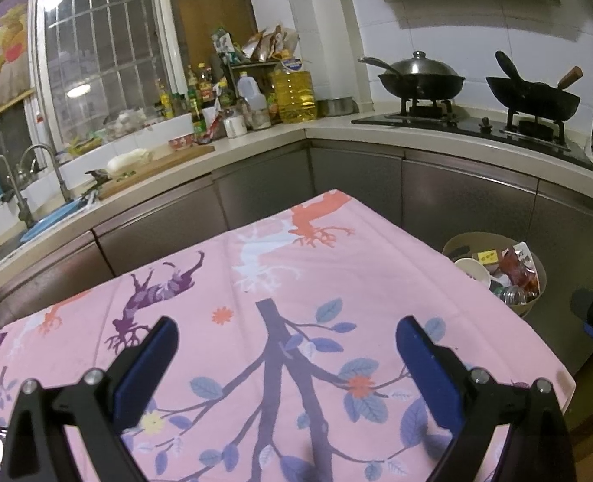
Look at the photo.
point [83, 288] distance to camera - 54.6 cm
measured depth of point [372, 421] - 19.9 cm
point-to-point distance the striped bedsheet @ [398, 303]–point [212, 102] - no striped bedsheet in this image
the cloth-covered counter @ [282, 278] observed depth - 39.2 cm
